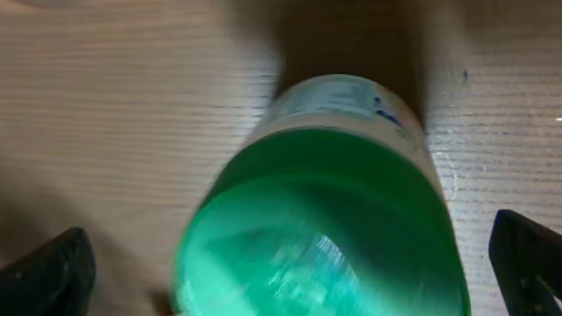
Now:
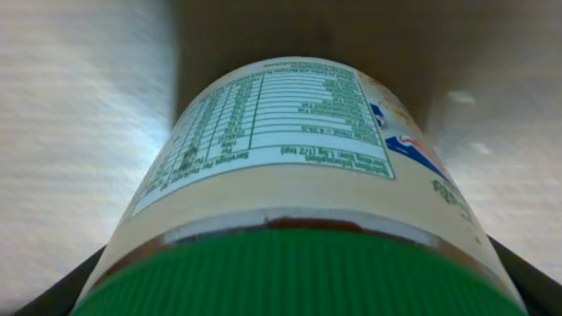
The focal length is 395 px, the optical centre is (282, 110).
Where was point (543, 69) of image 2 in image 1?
out of view
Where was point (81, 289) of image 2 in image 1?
on the gripper
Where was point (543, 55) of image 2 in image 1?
out of view
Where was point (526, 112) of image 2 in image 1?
out of view
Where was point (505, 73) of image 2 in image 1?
out of view
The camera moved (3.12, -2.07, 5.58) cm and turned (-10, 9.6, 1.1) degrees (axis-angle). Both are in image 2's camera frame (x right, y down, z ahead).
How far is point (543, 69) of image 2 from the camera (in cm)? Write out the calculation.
Match in image 1: out of view, so can't triangulate
Depth ~ 9.7 cm
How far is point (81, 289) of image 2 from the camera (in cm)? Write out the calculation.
Match in image 1: it moves with the camera, so can't triangulate
Depth ~ 6.3 cm
